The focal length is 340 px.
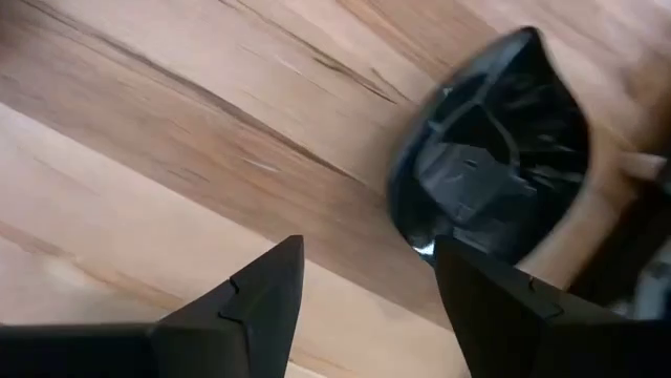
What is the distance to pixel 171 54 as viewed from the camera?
0.131m

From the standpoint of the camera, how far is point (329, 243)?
159mm

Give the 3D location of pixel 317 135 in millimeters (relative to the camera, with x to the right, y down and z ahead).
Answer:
(-11, -23, 147)

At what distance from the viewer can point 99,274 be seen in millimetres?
145

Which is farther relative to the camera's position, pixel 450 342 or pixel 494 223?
pixel 450 342

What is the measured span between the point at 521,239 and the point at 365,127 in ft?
0.286

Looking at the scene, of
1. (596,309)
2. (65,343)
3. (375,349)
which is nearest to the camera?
(65,343)

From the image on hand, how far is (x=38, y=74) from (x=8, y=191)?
4.8 cm

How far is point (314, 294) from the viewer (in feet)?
0.538

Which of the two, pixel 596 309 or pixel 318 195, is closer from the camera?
pixel 596 309

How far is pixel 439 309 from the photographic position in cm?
17.8

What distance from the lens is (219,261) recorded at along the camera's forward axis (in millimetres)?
153

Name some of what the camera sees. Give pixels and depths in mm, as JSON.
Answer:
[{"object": "leaf-like plate", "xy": [493, 189], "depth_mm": 146}]

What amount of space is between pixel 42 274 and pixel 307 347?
121mm

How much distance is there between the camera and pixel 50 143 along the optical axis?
0.429 feet

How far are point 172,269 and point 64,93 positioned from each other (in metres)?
0.081

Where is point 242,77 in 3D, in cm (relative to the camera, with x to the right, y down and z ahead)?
(-4.0, -4.5, 13.7)

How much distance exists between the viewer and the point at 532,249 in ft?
0.512
